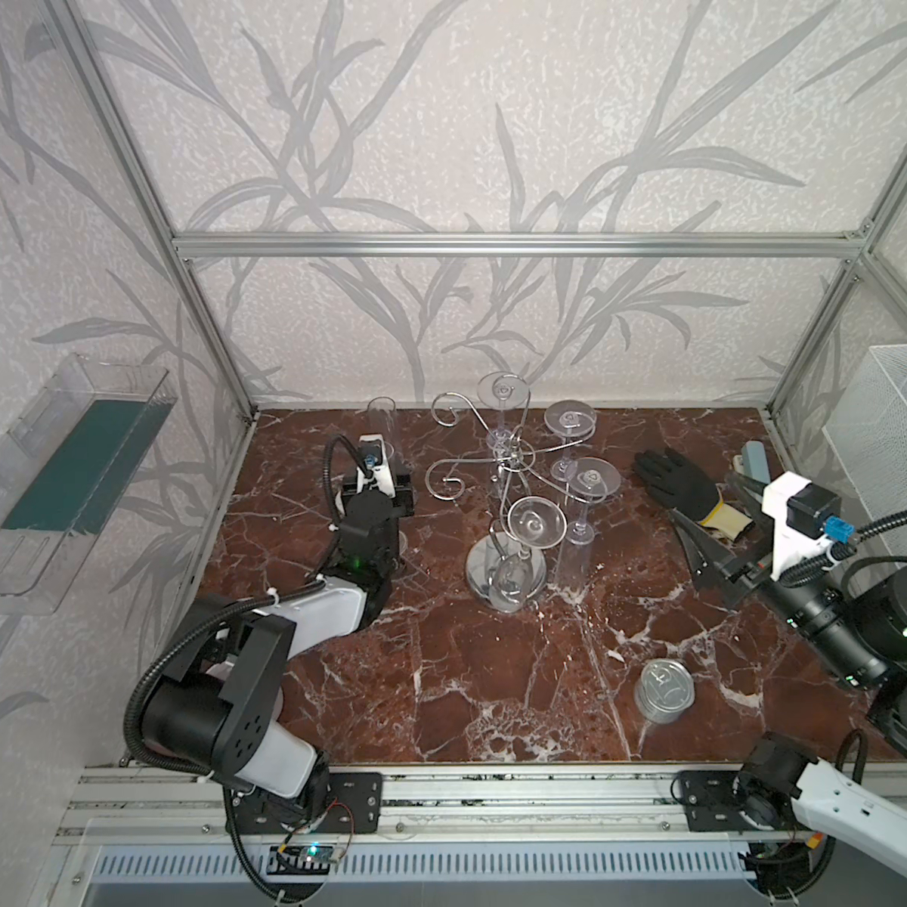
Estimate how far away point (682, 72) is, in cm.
79.2
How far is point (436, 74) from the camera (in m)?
0.792
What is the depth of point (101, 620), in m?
0.826
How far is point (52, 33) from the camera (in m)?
0.717
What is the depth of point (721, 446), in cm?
117.1
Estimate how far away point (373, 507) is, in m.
0.690
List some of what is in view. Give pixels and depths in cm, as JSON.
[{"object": "aluminium frame crossbar", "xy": [181, 247], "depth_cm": 96.1}, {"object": "clear flute glass", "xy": [504, 391], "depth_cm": 76.8}, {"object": "green mat in tray", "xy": [97, 459], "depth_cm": 65.6}, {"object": "clear flute glass", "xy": [570, 417], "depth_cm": 77.1}]
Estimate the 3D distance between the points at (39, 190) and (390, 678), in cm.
81.9
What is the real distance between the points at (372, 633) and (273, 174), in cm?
75.9
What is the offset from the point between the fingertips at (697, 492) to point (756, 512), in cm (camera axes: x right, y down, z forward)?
6.2, 2.1, 0.3
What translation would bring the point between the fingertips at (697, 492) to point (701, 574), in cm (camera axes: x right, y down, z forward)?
-0.9, 7.5, -3.4
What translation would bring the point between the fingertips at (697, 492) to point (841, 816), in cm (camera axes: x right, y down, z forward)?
16.7, 34.9, 3.4
